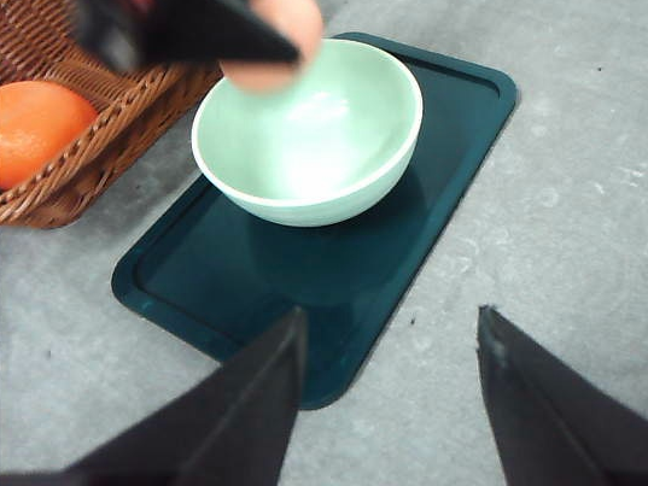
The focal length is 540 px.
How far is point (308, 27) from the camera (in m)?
0.268
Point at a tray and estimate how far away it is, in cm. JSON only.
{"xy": [216, 271], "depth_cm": 32.8}
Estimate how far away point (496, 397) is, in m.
0.106
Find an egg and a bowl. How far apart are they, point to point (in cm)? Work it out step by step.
Egg: at (286, 4), depth ≈ 26.1 cm
Bowl: at (310, 153), depth ≈ 36.4 cm
Difference in the image plane ≈ 6.3 cm
Depth difference = 36.4 - 26.1 = 10.3 cm
Distance = √(difference in the image plane² + depth difference²) = √(6.3² + 10.3²) = 12.1 cm
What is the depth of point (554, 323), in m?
0.293
